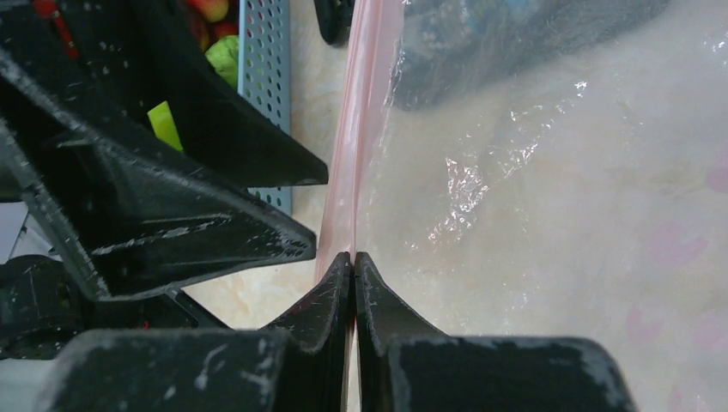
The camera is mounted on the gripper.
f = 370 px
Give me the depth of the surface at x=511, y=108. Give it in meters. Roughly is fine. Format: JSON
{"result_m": 0.30}
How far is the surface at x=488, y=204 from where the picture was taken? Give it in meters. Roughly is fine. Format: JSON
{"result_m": 0.29}
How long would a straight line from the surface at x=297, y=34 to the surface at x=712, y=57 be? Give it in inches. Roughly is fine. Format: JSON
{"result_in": 14}
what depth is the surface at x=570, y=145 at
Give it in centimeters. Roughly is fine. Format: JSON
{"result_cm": 28}
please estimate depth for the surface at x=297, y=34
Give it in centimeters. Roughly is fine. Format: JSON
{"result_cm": 40}
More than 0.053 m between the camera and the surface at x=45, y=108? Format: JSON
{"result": true}
